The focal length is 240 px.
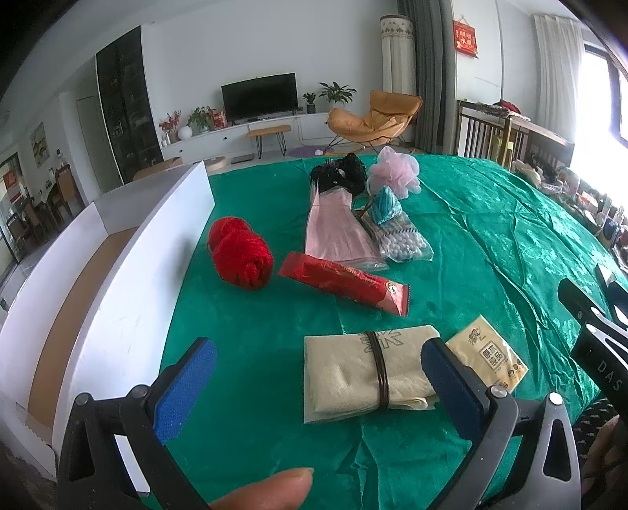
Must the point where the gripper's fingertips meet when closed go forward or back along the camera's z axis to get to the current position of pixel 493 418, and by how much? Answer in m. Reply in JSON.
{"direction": "back", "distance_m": 0.082}

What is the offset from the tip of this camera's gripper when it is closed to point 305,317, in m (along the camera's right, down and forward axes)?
(-0.010, 0.012, 0.105)

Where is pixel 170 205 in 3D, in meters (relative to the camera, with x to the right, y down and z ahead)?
(-0.188, -0.083, 0.263)

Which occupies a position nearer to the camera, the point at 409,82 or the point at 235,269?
the point at 235,269

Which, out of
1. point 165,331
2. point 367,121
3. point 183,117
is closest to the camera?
point 165,331

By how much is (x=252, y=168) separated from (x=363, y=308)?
0.524 metres

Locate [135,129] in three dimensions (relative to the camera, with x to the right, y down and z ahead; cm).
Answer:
(-237.7, -184.7, 208.2)

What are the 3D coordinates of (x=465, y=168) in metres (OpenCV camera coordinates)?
(0.423, -0.290, 0.549)

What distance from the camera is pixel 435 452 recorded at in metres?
0.127

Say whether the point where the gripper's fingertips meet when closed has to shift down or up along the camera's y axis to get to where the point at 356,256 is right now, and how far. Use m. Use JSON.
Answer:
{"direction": "up", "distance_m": 0.051}

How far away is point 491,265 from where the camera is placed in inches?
10.41

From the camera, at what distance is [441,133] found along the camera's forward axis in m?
2.072

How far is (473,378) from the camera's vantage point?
69 millimetres

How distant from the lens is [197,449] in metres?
0.138

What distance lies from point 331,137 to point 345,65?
0.972 m

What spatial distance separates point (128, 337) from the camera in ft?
0.513

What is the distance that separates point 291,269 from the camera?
9.42 inches

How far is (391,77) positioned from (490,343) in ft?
9.826

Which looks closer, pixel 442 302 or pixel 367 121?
pixel 442 302

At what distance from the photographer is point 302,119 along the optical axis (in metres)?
2.398

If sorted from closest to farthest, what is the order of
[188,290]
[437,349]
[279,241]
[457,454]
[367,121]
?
[437,349] → [457,454] → [188,290] → [279,241] → [367,121]

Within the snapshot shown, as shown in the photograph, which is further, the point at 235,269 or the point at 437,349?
the point at 235,269

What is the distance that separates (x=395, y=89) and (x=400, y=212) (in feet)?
9.021

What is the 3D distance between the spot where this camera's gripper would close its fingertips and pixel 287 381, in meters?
0.084

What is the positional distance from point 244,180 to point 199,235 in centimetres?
23.3

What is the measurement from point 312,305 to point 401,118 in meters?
2.140

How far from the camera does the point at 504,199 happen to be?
0.410 metres
